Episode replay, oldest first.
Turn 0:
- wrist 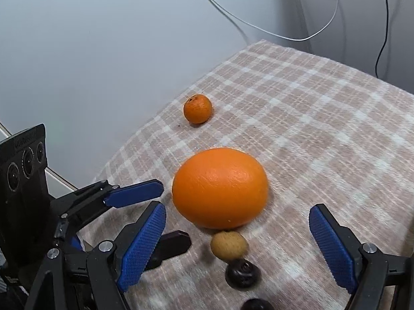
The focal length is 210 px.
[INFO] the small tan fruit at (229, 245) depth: 14 centimetres
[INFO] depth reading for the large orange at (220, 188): 14 centimetres
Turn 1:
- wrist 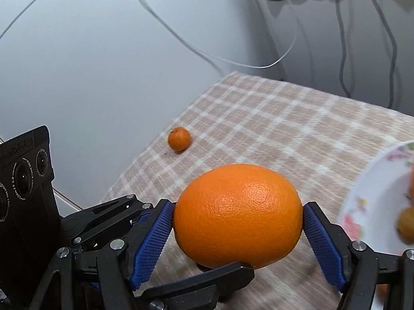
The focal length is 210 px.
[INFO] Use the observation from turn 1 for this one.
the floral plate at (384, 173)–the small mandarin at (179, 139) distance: 28 centimetres
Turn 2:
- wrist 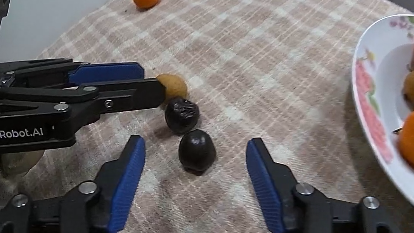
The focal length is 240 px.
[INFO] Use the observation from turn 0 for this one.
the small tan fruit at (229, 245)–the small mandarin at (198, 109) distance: 17 centimetres
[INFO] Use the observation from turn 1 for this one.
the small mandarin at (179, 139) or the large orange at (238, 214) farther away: The small mandarin
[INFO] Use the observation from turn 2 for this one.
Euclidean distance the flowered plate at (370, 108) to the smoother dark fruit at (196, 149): 11 centimetres
